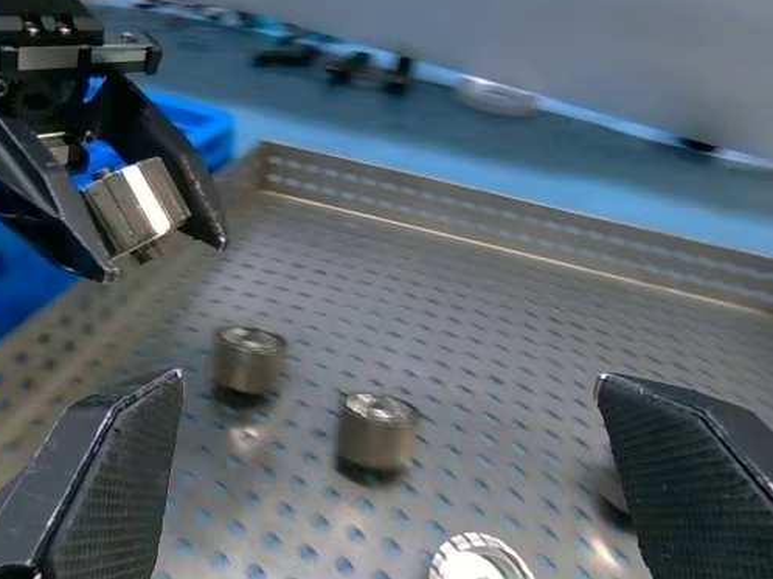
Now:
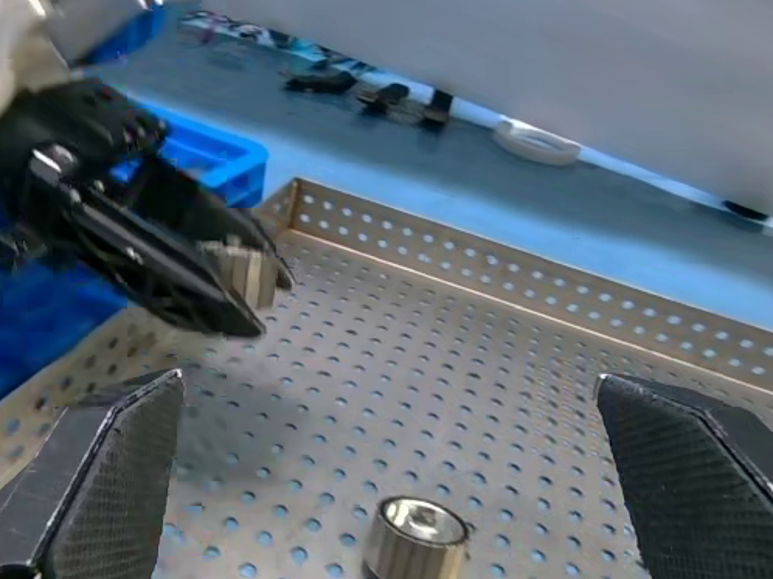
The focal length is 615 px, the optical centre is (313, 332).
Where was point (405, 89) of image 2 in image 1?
[368, 56]
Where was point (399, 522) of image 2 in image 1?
[360, 411]
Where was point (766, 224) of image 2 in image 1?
[718, 155]
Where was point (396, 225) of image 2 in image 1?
[359, 177]
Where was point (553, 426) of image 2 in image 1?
[504, 337]
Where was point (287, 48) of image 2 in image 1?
[253, 27]
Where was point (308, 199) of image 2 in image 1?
[275, 160]
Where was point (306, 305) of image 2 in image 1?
[279, 253]
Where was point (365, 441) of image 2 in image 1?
[334, 359]
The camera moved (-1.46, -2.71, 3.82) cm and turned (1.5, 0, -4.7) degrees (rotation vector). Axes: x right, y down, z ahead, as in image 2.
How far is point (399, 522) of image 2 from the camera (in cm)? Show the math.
In image 1: (360, 411)
Lens distortion: small
Corrected for the turn = (360, 411) rotated by (-1.5, 0, 4.7) degrees = (353, 431)
Disparity in y = 431 − 522 = -91 px
Pixels from centre = 431 − 332 = 99 px
Depth = (focal length × move down − pixels from centre × move ahead) ÷ disparity = (615 × (-2.71) − 99 × 3.82) ÷ (-91) = (-1666.65 − 378.18) ÷ (-91) = -2044.83 ÷ (-91) = 22.5 cm
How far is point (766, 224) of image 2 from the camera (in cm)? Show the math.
In image 1: (718, 155)
Lens distortion: too large to triangulate
Depth by eye ≈ 62.9 cm
